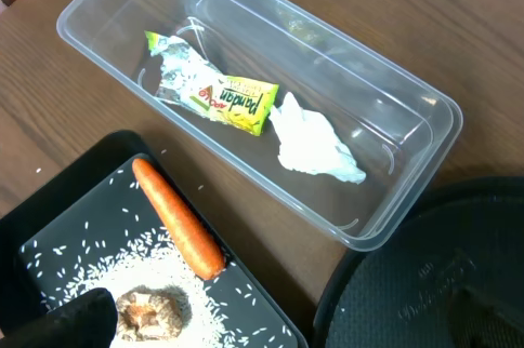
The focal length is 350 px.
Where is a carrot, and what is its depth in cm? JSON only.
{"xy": [194, 241], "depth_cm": 30.7}
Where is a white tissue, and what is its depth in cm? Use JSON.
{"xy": [314, 154], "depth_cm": 31.2}
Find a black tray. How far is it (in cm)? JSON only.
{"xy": [15, 293], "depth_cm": 32.3}
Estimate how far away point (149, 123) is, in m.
0.367
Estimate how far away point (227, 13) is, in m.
0.374
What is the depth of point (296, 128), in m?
0.320
